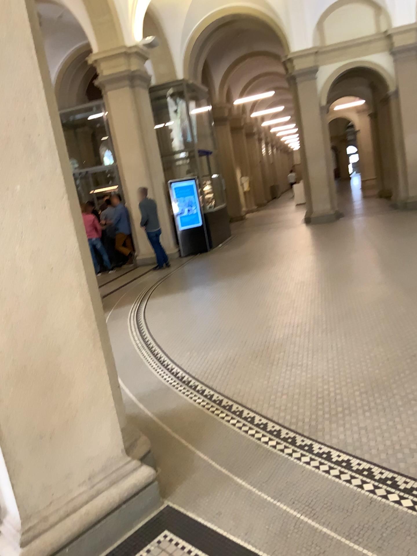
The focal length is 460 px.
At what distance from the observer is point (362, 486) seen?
7.02 ft

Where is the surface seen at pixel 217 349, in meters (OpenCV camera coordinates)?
(0.07, 0.68, 4.30)

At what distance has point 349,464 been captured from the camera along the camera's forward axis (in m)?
2.31

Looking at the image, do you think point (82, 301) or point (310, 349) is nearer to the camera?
point (82, 301)

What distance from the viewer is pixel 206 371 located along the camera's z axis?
3.83 metres

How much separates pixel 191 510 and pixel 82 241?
1.36 metres

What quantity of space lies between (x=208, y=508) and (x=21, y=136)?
1840 millimetres

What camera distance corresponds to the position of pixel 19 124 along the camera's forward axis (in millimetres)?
1862

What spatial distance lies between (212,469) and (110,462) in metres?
0.58

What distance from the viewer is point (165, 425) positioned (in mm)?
3049

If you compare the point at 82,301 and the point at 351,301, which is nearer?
the point at 82,301

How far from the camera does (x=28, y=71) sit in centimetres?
190

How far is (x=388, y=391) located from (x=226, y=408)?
1.06m

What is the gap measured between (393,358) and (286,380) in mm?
817

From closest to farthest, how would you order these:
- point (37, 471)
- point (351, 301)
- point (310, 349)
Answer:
1. point (37, 471)
2. point (310, 349)
3. point (351, 301)

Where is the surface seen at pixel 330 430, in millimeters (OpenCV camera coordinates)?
(690, 877, 2646)

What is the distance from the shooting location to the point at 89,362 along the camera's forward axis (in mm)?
2104

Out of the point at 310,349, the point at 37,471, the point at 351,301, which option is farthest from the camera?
the point at 351,301

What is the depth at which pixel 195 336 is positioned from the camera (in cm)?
475

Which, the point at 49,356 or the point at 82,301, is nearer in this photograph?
the point at 49,356

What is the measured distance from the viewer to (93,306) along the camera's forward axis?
7.07ft

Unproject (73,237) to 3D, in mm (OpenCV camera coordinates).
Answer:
(-599, -175, 2049)

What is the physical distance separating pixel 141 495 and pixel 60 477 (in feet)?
1.39
